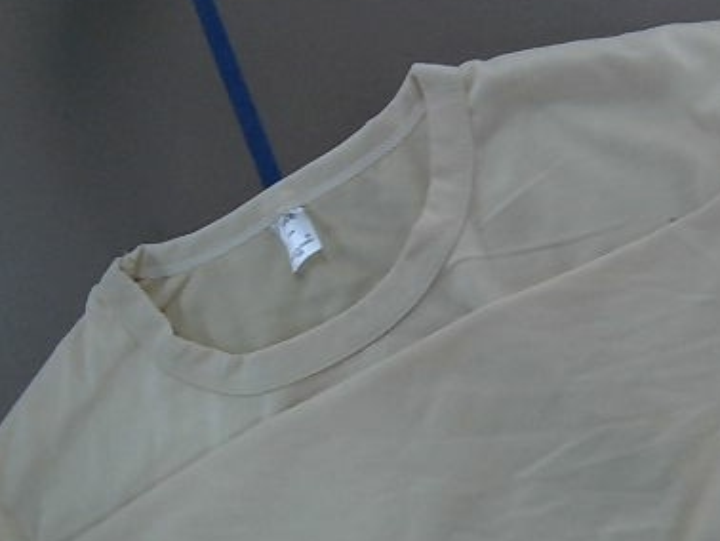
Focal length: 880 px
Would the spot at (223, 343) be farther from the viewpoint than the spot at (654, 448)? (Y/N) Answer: Y
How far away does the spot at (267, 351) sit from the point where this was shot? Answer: 38.5 cm
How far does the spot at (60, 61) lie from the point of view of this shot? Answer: 45.2 cm
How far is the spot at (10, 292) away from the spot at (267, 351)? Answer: 15.1 cm
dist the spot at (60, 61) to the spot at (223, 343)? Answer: 17.3 cm
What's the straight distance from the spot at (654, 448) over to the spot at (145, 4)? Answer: 31.0 cm
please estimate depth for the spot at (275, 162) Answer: 39.7 cm
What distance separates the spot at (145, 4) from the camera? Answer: 43.4 cm
